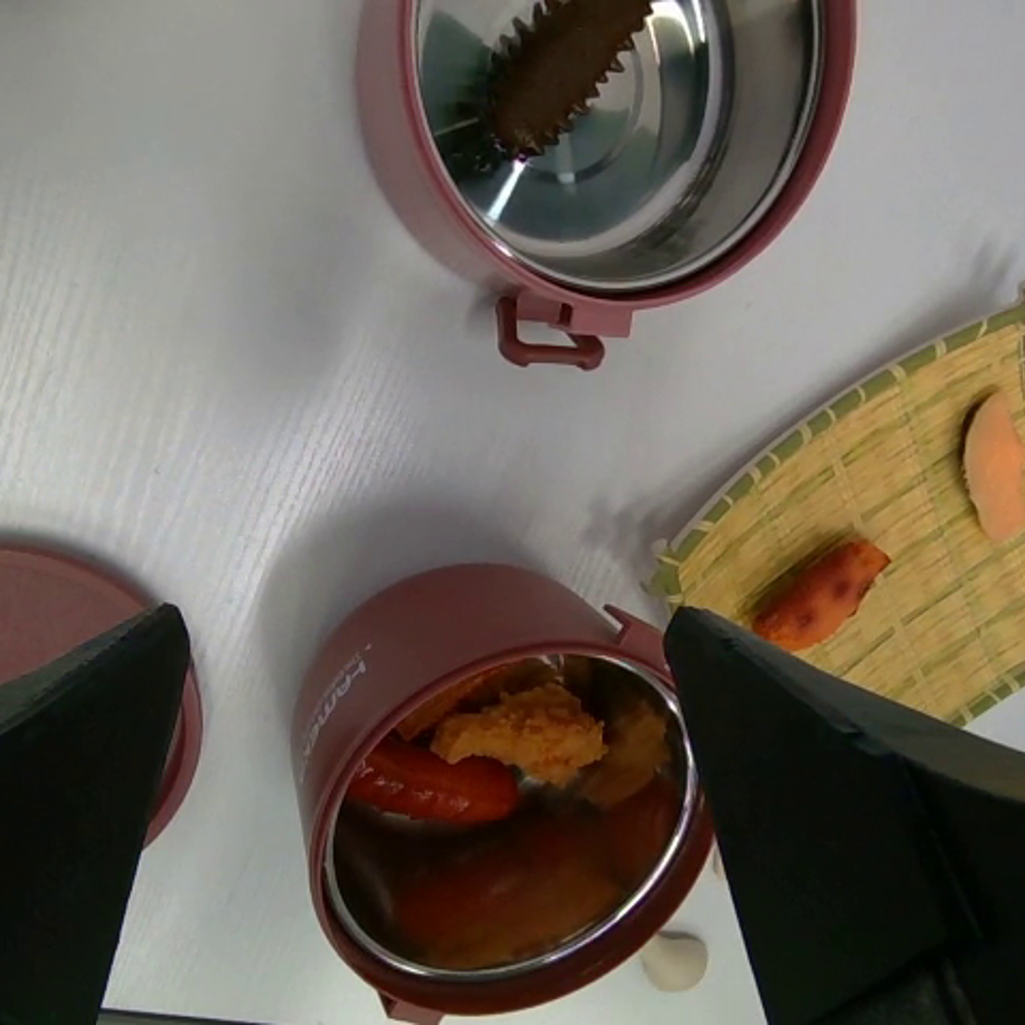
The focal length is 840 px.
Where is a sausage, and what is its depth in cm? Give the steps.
Location: (408, 780)
Opposite edges: (427, 819), (440, 758)
Apparent span = sqrt((440 - 427)^2 + (819 - 758)^2) = 62 px
Actual span ≈ 2.5 cm
Depth = focal length * actual span / apparent span = 840 * 2.5 / 62 = 33.9 cm
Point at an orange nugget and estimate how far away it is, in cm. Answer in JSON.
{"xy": [827, 592], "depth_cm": 36.7}
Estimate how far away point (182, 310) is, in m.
0.284
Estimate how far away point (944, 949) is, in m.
0.071
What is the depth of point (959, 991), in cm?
7.1
